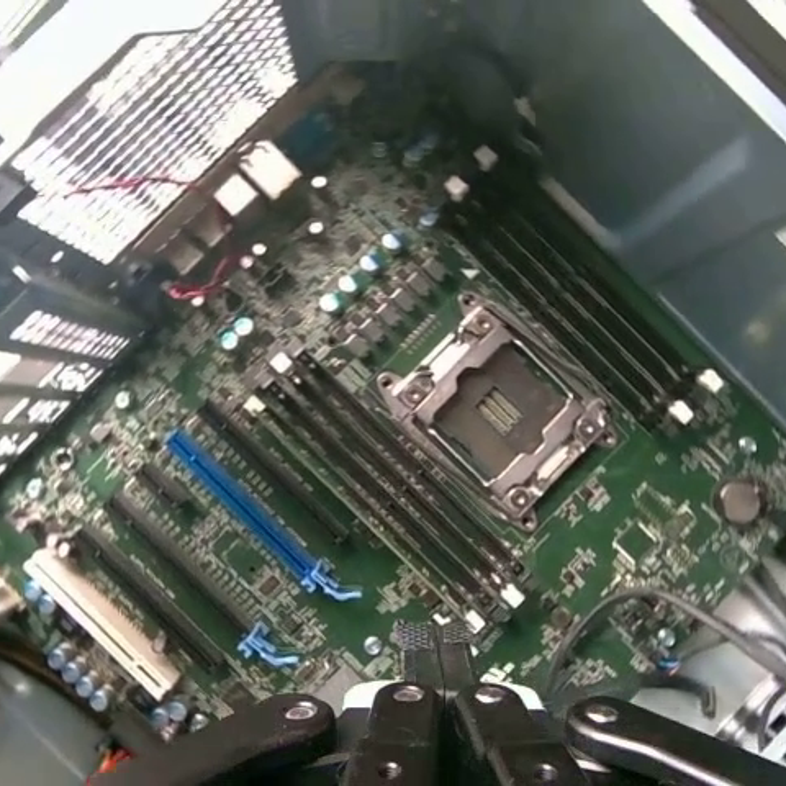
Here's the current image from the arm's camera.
Not the length, the width: how wide is the motherboard seen at (421, 413)? Roughly is fine. Spell it out.
Answer:
thirty-one centimetres
